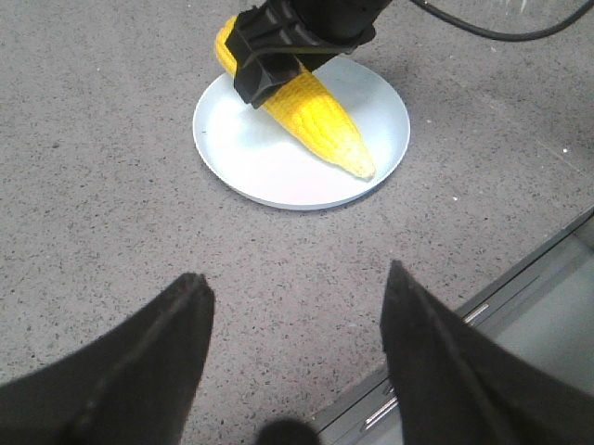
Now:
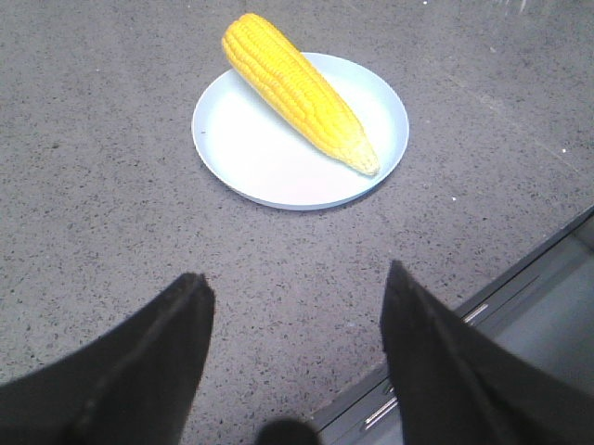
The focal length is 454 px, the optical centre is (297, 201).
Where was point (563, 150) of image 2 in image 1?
[565, 150]
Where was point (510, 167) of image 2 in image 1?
[511, 167]
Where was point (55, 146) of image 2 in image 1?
[55, 145]
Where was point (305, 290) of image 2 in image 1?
[306, 290]
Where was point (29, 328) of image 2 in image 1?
[29, 328]
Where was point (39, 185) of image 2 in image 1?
[39, 185]
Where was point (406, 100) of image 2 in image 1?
[406, 100]
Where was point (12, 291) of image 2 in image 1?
[12, 291]
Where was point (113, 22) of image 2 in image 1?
[114, 21]
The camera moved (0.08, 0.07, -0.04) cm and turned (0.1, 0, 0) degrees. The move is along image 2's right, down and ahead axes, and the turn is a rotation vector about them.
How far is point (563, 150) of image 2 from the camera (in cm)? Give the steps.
In image 1: (565, 150)
Lens distortion: small
With the camera's turn undone = (565, 150) rotated by (-0.1, 0, 0) degrees = (565, 151)
Parallax in x = 565 − 563 = 2 px, too small to triangulate
Depth by eye ≈ 39.8 cm
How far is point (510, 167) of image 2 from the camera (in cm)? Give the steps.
In image 1: (511, 167)
Lens distortion: small
With the camera's turn undone = (511, 167) rotated by (-0.1, 0, 0) degrees = (511, 168)
Parallax in x = 511 − 510 = 1 px, too small to triangulate
Depth by eye ≈ 38.6 cm
